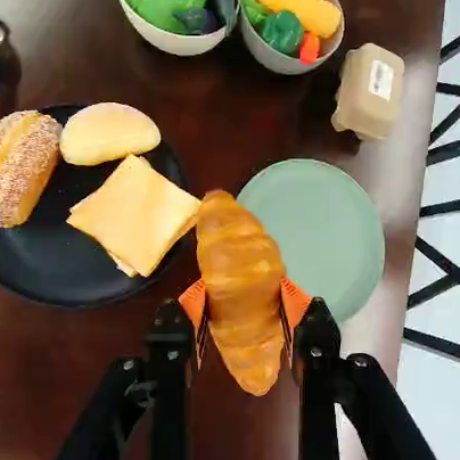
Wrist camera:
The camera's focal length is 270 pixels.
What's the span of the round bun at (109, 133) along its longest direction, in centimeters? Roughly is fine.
Roughly 10 centimeters at its longest.
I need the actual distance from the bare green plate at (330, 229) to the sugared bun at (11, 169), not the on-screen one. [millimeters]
Just about 407 millimeters.
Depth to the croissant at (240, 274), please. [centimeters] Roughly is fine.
16 centimeters.
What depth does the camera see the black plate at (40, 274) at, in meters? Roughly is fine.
The depth is 0.32 meters.
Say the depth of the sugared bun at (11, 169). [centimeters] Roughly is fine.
28 centimeters from the camera.
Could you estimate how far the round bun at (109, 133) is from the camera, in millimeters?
I'd say 315 millimeters.
